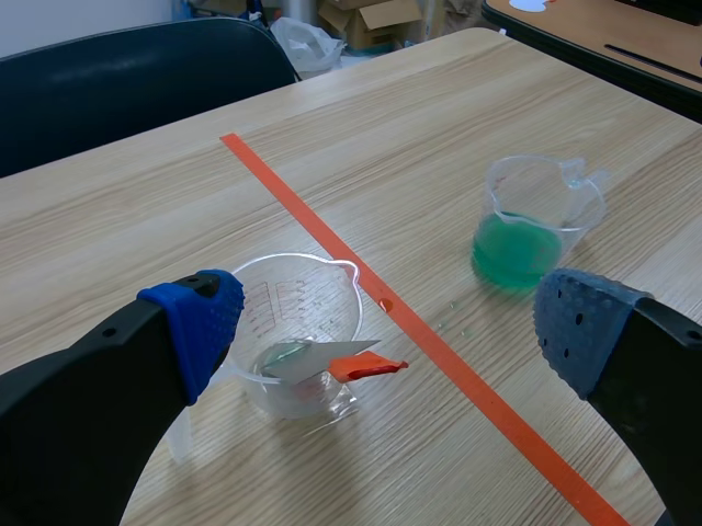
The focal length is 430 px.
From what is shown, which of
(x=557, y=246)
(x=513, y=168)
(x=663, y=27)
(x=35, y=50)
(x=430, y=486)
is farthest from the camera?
(x=663, y=27)

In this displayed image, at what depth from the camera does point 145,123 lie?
547 mm

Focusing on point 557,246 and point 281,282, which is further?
point 557,246

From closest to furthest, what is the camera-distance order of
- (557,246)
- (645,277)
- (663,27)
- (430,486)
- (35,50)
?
(430,486), (557,246), (645,277), (35,50), (663,27)

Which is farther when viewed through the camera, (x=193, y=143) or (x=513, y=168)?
(x=193, y=143)

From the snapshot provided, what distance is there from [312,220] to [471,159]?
0.699ft

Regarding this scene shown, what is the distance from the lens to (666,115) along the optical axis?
59.4 cm

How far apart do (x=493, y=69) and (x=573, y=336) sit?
26.24 inches

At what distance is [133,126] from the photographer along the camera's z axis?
0.54 m

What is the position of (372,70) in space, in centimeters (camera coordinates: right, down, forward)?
(2.6, -30.3, 64.4)

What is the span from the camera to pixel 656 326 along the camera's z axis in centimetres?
8.1

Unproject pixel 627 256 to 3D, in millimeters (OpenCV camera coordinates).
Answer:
(267, -15, 418)

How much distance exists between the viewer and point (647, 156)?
52.9 cm

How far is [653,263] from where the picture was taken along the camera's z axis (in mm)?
413

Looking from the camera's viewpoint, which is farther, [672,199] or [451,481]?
[672,199]

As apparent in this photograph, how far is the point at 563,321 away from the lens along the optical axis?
107 mm

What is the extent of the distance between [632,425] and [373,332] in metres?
0.27

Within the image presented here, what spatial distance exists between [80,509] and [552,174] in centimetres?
39.2

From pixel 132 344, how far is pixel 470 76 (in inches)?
26.67

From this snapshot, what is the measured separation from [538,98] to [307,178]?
1.219 feet

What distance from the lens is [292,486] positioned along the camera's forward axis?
27.5 cm

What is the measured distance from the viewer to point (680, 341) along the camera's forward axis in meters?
0.08

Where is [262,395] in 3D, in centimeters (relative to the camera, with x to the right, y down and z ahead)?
(-6.0, 8.0, 28.0)
